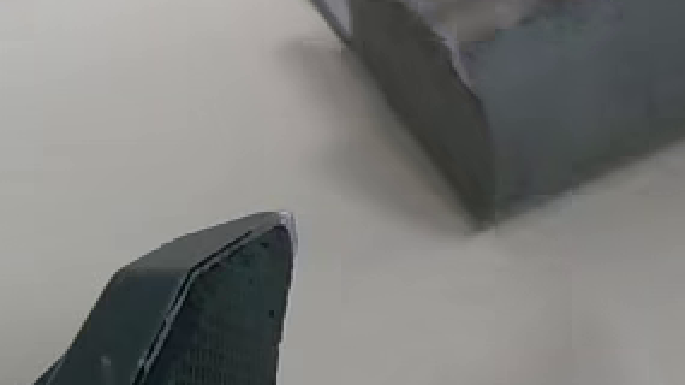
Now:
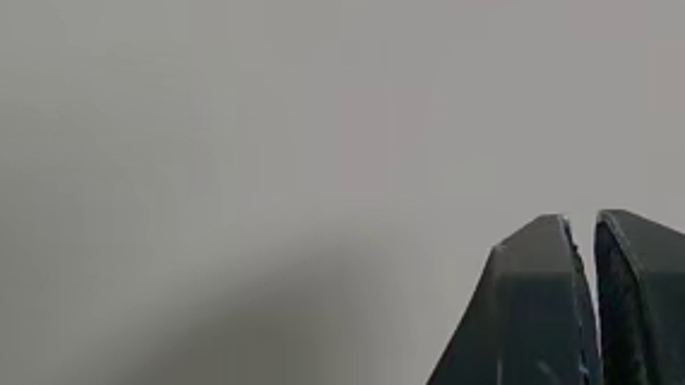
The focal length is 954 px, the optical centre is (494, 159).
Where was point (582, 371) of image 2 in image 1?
on the gripper
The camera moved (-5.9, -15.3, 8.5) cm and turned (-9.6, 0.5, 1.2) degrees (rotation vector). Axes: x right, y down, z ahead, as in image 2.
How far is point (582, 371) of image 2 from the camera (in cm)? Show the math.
Match in image 1: it moves with the camera, so can't triangulate
Depth ≈ 7.0 cm
